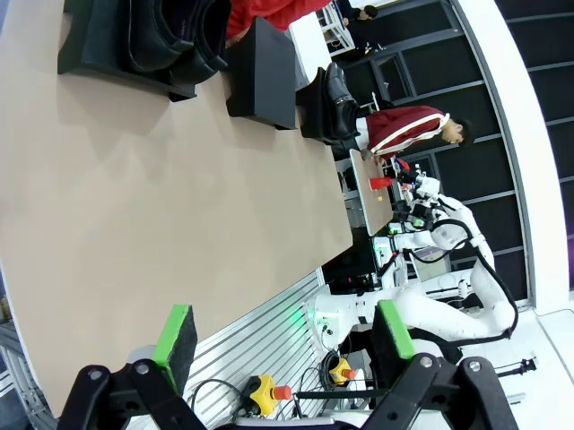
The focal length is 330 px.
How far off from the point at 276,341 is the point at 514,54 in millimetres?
4514

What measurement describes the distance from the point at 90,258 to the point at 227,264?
0.884ft

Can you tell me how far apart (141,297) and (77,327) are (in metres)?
0.105

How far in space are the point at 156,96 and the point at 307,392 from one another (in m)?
0.807

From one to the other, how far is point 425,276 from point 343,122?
245.9cm

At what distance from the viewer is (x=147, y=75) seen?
0.388 metres

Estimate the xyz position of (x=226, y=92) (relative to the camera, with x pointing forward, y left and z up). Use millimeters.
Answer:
(679, 133, 283)

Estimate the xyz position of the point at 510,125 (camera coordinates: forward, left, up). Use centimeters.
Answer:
(329.5, -282.4, 118.5)

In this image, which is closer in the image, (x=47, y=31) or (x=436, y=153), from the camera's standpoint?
(x=47, y=31)

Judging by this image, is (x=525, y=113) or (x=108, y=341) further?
(x=525, y=113)

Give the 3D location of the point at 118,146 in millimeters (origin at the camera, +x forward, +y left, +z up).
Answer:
(406, 234, 103)

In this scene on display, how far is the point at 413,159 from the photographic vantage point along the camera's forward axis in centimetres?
419.3

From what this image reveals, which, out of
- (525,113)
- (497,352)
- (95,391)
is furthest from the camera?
(525,113)

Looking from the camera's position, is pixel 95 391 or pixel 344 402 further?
pixel 344 402

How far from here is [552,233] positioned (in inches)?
122.10

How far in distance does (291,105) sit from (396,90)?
4068mm

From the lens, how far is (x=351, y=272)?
2.210 meters

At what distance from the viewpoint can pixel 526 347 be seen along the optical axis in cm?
252.3

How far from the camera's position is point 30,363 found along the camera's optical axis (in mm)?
237

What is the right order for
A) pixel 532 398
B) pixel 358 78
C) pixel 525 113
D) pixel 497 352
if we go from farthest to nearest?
pixel 358 78, pixel 525 113, pixel 497 352, pixel 532 398

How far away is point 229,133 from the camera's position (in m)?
0.665

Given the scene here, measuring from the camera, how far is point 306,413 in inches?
37.37

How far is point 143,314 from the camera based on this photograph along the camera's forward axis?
0.390 m
